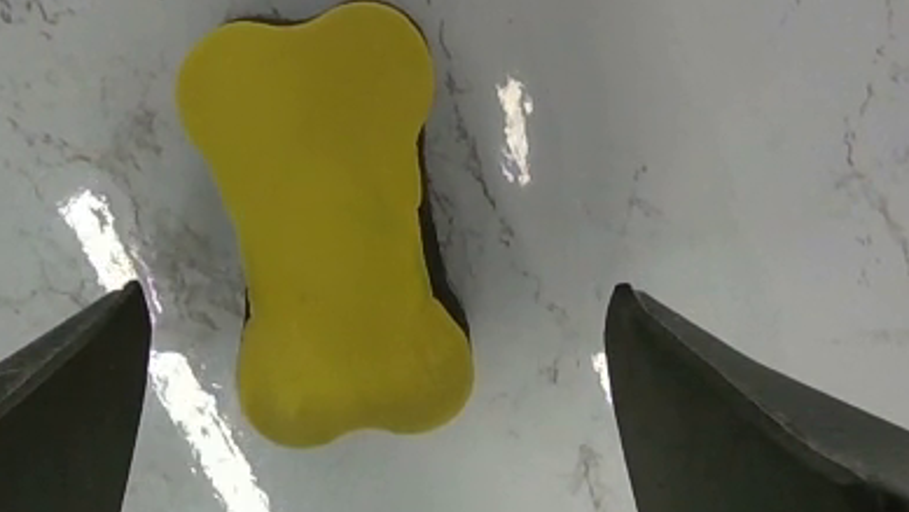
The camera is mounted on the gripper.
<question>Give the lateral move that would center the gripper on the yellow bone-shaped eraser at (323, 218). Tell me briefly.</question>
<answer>0.8 centimetres to the left to line up with the yellow bone-shaped eraser at (323, 218).</answer>
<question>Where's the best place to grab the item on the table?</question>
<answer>Close the fingers across its narrower middle, between the two wider ends.</answer>
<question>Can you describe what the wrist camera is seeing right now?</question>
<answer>A yellow bone-shaped object with a dark underside is lying on a pale, glossy surface with grey marble-like veining. Two dark gripper fingers reach in from the lower left and lower right, and bright light reflections show on the surface.</answer>
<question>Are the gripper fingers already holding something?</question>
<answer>No, the fingers are open with nothing clamped between them.</answer>
